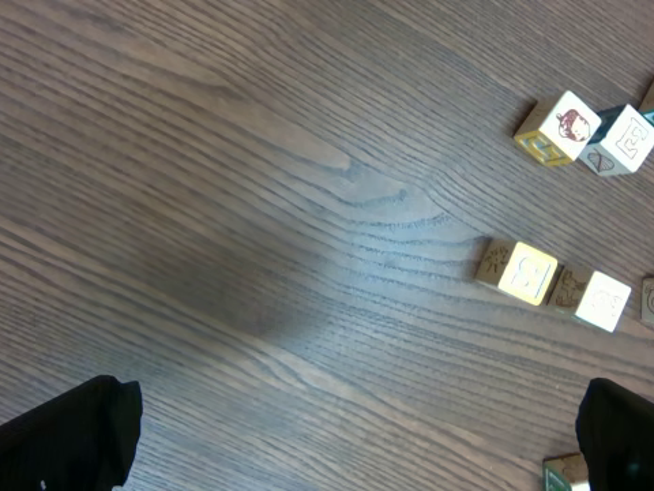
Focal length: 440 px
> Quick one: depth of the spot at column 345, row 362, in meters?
0.278
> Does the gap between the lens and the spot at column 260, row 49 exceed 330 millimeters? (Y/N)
N
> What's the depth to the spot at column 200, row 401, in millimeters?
267
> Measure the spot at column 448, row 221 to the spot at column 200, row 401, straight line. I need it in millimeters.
189
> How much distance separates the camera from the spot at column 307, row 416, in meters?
0.277
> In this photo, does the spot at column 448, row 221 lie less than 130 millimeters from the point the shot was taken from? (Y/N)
N
